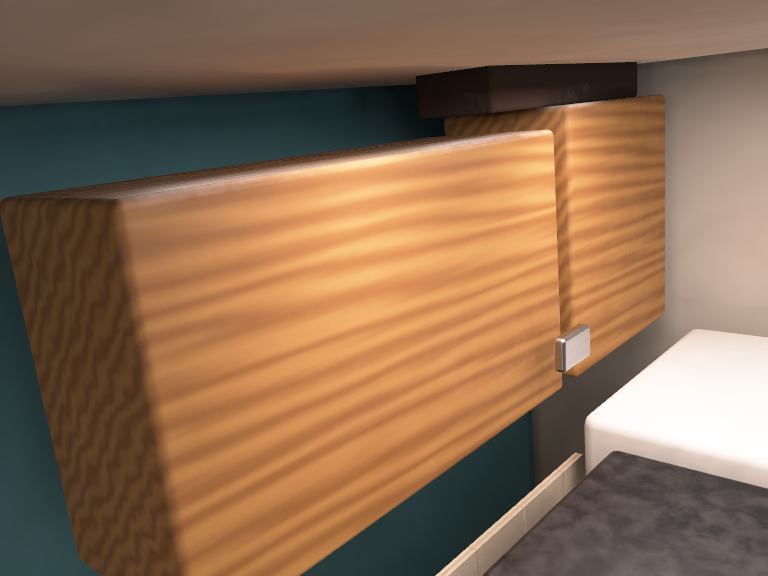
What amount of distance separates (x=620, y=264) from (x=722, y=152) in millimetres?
538

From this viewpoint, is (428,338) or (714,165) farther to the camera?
(714,165)

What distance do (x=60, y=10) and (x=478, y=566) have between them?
4.143ft

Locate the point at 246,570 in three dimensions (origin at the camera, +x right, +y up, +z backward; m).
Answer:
(-0.206, -0.424, -1.047)

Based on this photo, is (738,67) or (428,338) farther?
(738,67)

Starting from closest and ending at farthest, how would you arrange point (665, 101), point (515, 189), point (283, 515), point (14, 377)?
point (283, 515) < point (14, 377) < point (515, 189) < point (665, 101)

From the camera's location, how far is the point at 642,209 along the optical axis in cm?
204.9

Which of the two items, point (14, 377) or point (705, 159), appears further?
point (705, 159)

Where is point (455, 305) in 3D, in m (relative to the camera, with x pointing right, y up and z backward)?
(0.142, -0.035, -1.388)

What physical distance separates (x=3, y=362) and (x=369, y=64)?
874 millimetres

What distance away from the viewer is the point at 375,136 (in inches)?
79.27

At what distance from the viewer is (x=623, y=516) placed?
1.271 m

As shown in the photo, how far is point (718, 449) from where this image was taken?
143.5cm

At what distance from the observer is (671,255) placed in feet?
7.608

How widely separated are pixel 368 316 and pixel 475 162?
1.361 ft

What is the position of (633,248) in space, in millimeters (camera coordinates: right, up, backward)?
(724, 115, -2025)

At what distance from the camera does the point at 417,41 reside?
0.840 m

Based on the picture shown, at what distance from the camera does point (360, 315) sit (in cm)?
118.3

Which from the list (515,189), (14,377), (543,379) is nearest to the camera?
(14,377)

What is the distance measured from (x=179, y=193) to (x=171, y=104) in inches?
27.57

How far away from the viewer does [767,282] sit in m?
2.143

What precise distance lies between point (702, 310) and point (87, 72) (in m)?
2.055

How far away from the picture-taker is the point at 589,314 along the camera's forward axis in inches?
72.71
